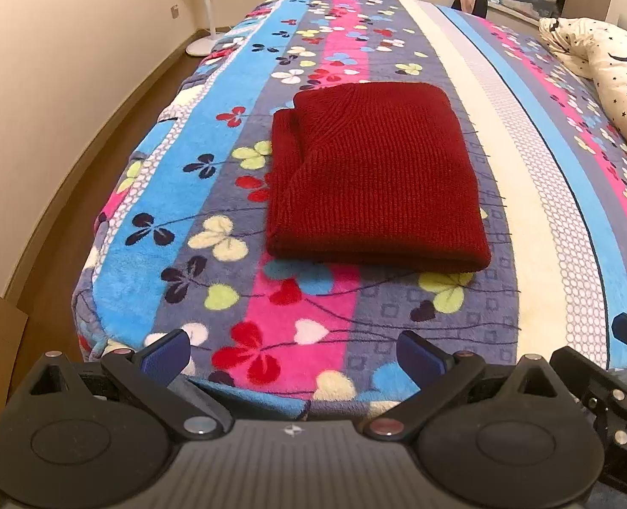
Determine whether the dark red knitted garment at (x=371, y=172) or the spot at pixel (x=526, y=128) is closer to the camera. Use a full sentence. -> Between the dark red knitted garment at (x=371, y=172) and the spot at pixel (x=526, y=128), the one closer to the camera is the dark red knitted garment at (x=371, y=172).
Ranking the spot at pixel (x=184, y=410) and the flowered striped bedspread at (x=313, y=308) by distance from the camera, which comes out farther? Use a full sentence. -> Of the pair the spot at pixel (x=184, y=410) and the flowered striped bedspread at (x=313, y=308), the one farther out is the flowered striped bedspread at (x=313, y=308).
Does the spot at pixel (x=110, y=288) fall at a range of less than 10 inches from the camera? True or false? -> False.
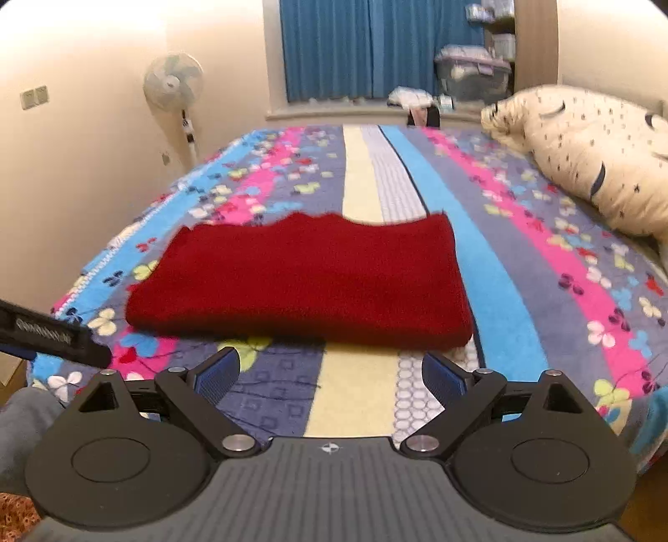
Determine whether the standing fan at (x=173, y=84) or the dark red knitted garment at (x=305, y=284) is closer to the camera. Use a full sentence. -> Between the standing fan at (x=173, y=84) and the dark red knitted garment at (x=305, y=284), the one closer to the camera is the dark red knitted garment.
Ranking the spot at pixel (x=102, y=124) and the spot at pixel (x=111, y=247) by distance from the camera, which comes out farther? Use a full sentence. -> Of the pair the spot at pixel (x=102, y=124) and the spot at pixel (x=111, y=247), the one farther out is the spot at pixel (x=102, y=124).
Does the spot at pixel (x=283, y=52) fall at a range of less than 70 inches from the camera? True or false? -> False.
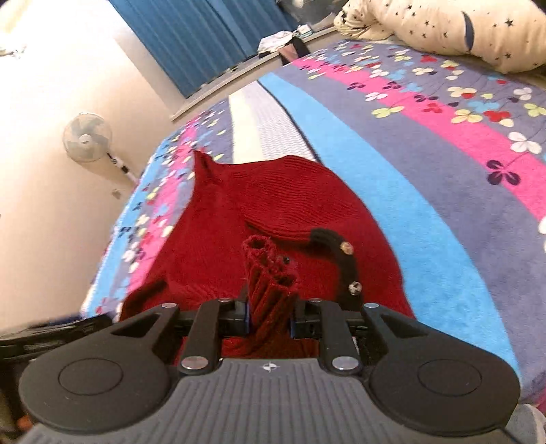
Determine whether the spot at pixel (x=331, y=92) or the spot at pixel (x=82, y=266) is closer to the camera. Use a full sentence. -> Between the spot at pixel (x=331, y=92) and the spot at pixel (x=82, y=266), the one closer to the camera is the spot at pixel (x=331, y=92).
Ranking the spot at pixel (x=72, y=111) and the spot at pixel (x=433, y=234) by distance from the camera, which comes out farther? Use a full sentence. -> Of the pair the spot at pixel (x=72, y=111) and the spot at pixel (x=433, y=234), the one farther out is the spot at pixel (x=72, y=111).
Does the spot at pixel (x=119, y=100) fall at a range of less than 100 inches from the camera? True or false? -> True.
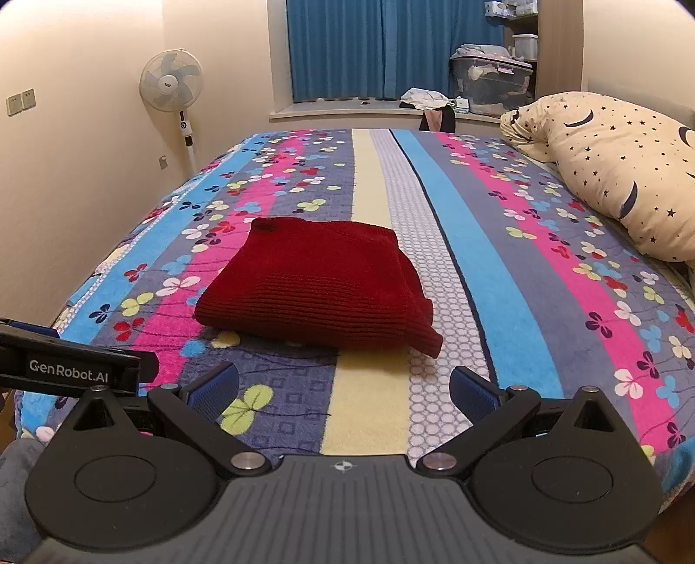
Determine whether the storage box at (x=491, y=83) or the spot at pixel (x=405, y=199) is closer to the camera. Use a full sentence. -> Between the storage box at (x=491, y=83) and the spot at pixel (x=405, y=199), the one closer to the camera is the spot at pixel (x=405, y=199).
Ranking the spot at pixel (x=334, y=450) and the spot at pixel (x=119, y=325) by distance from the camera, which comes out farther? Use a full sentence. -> Of the pair the spot at pixel (x=334, y=450) and the spot at pixel (x=119, y=325), the one farther out is the spot at pixel (x=119, y=325).
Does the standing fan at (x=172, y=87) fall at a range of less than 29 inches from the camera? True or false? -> False.
